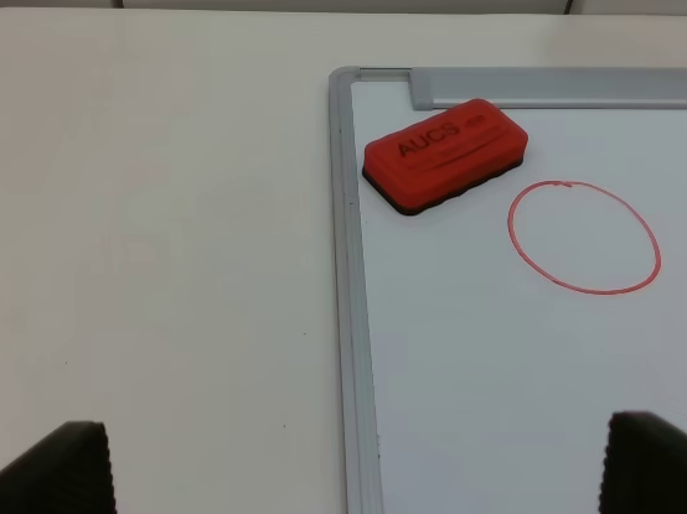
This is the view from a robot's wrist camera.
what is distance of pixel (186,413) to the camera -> 40.1 cm
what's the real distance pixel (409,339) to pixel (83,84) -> 32.6 cm
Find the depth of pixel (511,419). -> 40.7 cm
